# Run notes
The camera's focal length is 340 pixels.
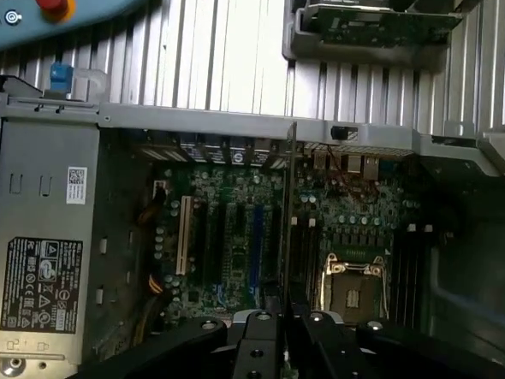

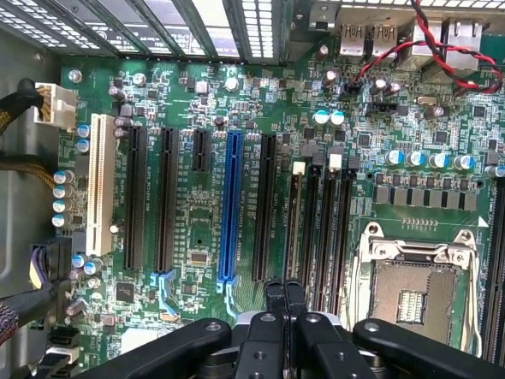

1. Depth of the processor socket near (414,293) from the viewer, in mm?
Depth: 206 millimeters.
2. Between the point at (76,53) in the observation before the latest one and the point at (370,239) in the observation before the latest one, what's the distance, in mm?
Roughly 408 millimeters in a straight line.
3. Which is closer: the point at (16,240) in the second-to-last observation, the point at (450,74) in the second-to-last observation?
Should be the point at (16,240) in the second-to-last observation.
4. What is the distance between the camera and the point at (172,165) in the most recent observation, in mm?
Approximately 208 millimeters.
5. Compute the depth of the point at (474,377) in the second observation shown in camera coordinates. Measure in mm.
Around 75 millimeters.
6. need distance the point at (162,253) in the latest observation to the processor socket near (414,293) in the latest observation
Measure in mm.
They're about 158 millimeters apart.
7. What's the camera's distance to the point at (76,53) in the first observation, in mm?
It's about 399 millimeters away.
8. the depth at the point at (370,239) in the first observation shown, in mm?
About 386 millimeters.
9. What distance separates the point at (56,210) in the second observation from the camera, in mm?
The depth is 210 millimeters.
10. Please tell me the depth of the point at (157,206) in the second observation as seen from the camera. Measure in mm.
213 millimeters or so.
